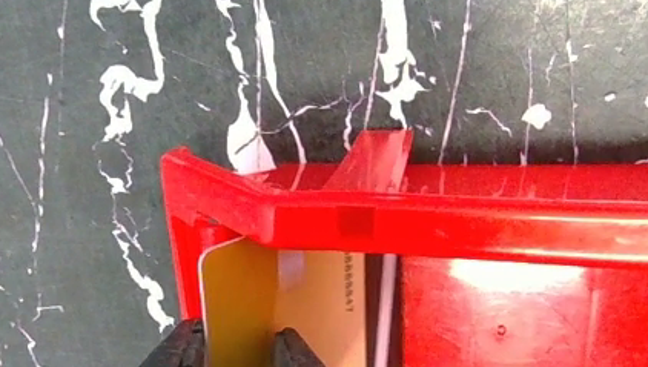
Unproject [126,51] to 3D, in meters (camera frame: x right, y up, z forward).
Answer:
(-0.059, 0.039, 0.197)

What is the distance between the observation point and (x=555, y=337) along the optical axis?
0.640 ft

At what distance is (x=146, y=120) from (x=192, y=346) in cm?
9.9

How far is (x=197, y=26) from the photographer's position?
19.3 cm

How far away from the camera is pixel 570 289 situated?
0.628 feet

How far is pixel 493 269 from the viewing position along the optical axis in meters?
0.194

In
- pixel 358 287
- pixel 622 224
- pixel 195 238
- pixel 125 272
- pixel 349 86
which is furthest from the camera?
pixel 125 272

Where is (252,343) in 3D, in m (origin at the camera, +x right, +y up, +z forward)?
(-0.015, -0.033, 0.136)

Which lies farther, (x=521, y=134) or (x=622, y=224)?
(x=521, y=134)

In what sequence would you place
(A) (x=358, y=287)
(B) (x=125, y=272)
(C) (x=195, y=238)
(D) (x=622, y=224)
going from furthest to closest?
(B) (x=125, y=272), (A) (x=358, y=287), (C) (x=195, y=238), (D) (x=622, y=224)

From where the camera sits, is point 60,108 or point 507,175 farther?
point 60,108

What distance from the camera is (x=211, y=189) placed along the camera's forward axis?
0.442 feet

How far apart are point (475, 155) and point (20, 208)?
147 mm

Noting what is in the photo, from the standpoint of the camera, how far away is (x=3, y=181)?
8.45 inches

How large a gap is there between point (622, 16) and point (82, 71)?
0.149 meters

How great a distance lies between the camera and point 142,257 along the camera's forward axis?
0.214 m

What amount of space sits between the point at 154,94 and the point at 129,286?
0.215 ft

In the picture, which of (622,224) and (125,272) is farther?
(125,272)

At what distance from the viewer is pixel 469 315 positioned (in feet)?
0.651

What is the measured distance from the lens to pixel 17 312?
22.7 centimetres

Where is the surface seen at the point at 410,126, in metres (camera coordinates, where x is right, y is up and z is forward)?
(0.023, 0.015, 0.191)

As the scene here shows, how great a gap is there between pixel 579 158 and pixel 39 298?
0.179m

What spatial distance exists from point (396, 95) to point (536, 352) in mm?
85
